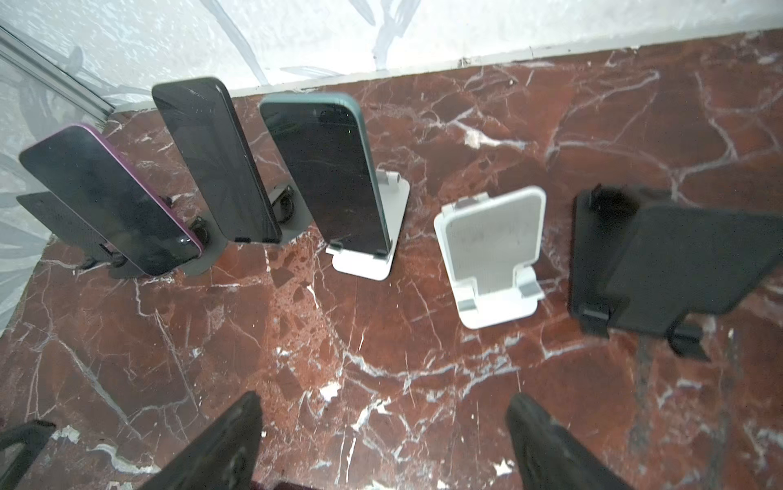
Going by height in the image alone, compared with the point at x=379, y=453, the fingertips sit higher.
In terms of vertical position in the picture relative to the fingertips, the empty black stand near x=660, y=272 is further up.
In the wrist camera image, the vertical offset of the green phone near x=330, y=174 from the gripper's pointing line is 4cm up.
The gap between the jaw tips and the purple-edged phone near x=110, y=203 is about 33cm.
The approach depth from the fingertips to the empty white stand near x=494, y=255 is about 11cm.
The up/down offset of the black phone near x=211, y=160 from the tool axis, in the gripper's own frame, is 4cm up.
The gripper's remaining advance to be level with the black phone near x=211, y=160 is 20cm.
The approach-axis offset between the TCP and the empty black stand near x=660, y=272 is 8cm.
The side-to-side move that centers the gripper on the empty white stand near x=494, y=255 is 8cm to the right.
